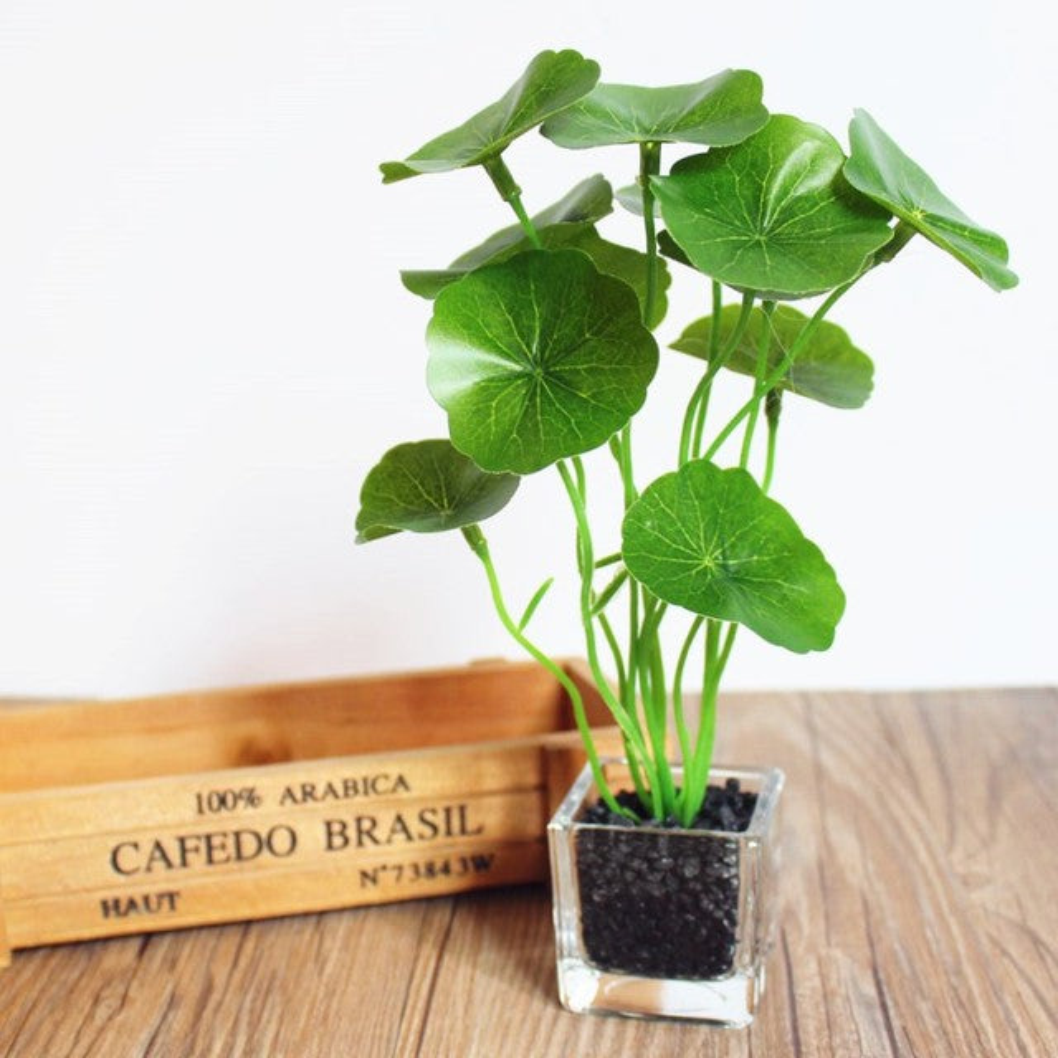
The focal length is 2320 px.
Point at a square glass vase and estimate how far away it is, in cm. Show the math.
Pixel: (663, 905)
Opposite edges: (561, 997), (782, 782)
Size in pixels = √((782 - 561)² + (997 - 782)²) = 308 px
Actual size ≈ 9.4 cm
Depth = focal length × actual size / size in pixels = 2320 × 9.4 / 308 = 70.8 cm
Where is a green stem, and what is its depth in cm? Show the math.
Pixel: (590, 622)
Opposite edges: (561, 463), (653, 787)
Size in pixels = √((653 - 561)² + (787 - 463)²) = 337 px
Actual size ≈ 10.0 cm
Depth = focal length × actual size / size in pixels = 2320 × 10.0 / 337 = 68.8 cm
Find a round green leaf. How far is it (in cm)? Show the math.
Pixel: (566, 240)
Opposite edges: (400, 273), (665, 266)
Size in pixels = √((665 - 400)² + (273 - 266)²) = 265 px
Actual size ≈ 7.9 cm
Depth = focal length × actual size / size in pixels = 2320 × 7.9 / 265 = 69.2 cm
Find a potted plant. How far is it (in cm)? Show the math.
Pixel: (681, 528)
Opposite edges: (648, 1010), (668, 91)
Size in pixels = √((668 - 648)² + (1010 - 91)²) = 919 px
Actual size ≈ 25.8 cm
Depth = focal length × actual size / size in pixels = 2320 × 25.8 / 919 = 65.1 cm
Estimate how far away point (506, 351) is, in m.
0.647
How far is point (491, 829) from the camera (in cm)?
77.9
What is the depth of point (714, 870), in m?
0.695
